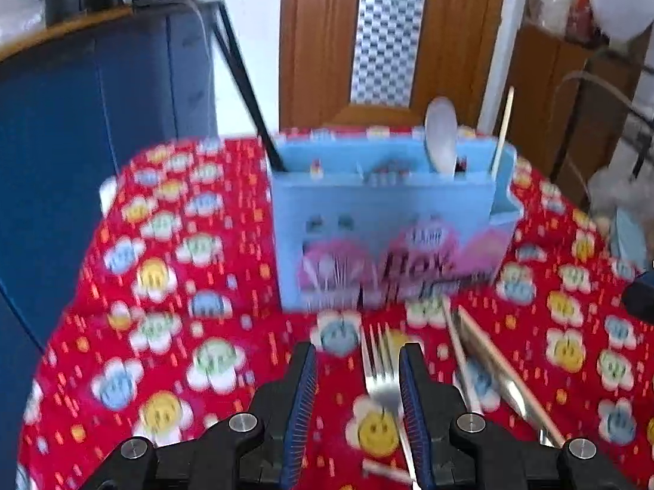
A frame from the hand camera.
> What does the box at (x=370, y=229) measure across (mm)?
124 mm.
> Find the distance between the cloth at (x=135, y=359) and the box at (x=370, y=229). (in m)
0.185 m.
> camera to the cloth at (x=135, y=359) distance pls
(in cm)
21.4 cm.
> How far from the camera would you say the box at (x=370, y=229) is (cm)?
23.3 cm.
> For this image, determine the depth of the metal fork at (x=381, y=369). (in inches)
9.2 in.
